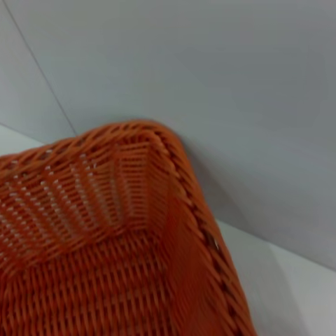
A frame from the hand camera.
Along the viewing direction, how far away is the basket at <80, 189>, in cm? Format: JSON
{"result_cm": 31.4}
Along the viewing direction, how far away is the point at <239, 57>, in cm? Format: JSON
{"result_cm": 19.1}
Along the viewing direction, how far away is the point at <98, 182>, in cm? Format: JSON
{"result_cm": 31.2}
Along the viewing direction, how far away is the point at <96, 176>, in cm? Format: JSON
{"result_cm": 30.8}
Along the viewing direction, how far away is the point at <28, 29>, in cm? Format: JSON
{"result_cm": 28.5}
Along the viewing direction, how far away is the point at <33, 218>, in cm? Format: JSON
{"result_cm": 32.4}
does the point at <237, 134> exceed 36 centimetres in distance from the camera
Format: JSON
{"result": false}
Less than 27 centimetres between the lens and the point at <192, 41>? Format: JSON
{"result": true}
